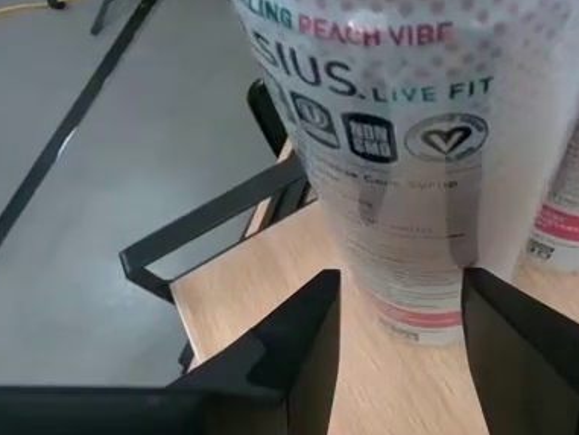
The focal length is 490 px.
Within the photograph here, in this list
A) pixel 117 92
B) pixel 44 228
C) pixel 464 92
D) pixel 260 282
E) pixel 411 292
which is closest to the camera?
pixel 464 92

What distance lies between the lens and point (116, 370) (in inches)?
52.26

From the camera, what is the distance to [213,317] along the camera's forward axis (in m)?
0.203

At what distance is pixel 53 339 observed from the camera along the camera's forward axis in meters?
1.415

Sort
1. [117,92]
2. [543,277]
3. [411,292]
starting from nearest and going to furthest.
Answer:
[411,292]
[543,277]
[117,92]

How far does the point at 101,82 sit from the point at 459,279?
1955mm

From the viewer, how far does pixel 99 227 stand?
1.551 m

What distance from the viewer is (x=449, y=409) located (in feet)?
0.537

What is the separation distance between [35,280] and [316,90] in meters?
1.637

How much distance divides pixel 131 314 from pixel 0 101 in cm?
110.0

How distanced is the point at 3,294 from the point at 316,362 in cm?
168.0

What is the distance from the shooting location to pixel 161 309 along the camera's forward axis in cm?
137.3

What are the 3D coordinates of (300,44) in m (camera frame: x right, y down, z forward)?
(0.002, -0.022, 0.063)

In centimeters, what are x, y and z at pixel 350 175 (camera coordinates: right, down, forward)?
(1.1, -0.7, 8.4)

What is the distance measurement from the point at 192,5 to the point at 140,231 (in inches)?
38.43

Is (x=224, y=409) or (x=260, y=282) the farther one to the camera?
(x=260, y=282)

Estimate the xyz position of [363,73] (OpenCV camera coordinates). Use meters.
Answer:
(0.010, -0.018, 0.061)

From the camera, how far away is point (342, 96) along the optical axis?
6.7cm

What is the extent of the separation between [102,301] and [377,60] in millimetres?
1487

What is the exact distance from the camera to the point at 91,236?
154.4 centimetres

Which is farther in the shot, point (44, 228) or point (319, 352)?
point (44, 228)

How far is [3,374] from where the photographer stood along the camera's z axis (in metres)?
1.405

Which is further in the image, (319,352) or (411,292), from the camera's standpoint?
(411,292)
